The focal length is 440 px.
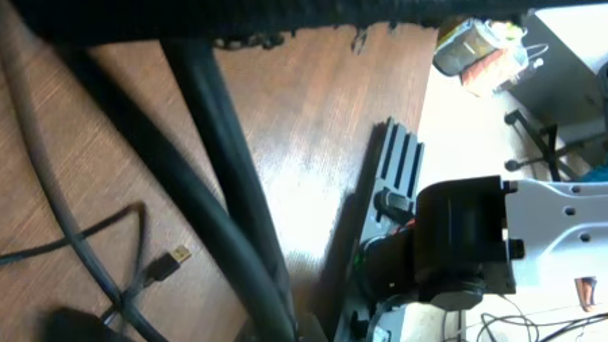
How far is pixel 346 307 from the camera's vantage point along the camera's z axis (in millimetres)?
385

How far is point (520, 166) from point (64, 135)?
2.634 m

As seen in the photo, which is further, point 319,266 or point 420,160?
point 420,160

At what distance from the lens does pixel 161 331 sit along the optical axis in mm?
319

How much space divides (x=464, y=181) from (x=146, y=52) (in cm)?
30.0

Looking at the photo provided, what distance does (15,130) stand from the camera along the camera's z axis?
315 millimetres

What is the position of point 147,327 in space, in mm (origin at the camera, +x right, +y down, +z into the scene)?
(-115, 115, 315)

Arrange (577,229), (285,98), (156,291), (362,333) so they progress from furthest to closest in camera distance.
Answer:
(285,98)
(362,333)
(156,291)
(577,229)

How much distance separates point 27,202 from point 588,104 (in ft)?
9.576

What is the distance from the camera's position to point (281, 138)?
1.498 ft

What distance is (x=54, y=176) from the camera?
31.8 cm

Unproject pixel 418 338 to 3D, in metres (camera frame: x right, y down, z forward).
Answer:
(0.411, 0.605, 1.582)

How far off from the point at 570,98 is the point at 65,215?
286.2 cm

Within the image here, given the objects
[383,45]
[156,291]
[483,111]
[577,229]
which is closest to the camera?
[577,229]

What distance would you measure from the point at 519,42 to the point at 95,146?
2.445 meters

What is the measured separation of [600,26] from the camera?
2.188 m

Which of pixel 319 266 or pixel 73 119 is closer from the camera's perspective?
pixel 73 119

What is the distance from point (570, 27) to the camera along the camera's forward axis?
2.260m

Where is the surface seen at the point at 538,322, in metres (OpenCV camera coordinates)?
(0.976, 0.631, 1.835)

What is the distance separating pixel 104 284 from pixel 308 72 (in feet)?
1.067

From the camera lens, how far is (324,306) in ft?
1.338

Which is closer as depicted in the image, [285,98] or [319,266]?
[319,266]

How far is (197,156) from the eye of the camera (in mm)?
396
